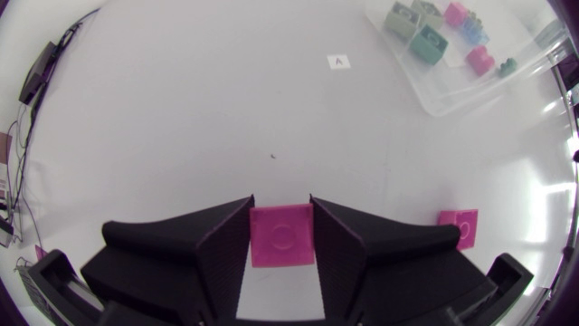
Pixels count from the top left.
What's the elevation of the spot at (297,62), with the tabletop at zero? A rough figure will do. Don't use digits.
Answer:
Zero centimetres
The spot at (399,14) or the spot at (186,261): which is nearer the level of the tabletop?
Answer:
The spot at (399,14)
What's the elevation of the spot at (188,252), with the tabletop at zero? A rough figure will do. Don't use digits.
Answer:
Ten centimetres
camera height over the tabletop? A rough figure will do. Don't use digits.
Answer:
Fourteen centimetres
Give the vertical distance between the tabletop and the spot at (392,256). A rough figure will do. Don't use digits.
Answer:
Ten centimetres
